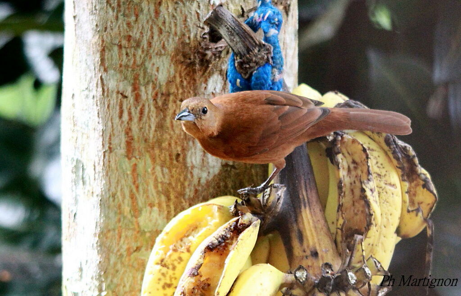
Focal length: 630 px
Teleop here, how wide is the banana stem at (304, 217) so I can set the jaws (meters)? 0.036m
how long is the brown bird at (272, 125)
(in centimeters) 16.3cm
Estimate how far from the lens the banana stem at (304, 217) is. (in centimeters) 47.2cm
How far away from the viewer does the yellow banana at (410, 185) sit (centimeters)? 50.1cm
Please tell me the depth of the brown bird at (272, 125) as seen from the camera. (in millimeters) 460mm
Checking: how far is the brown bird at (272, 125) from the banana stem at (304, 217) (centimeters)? 7.4cm
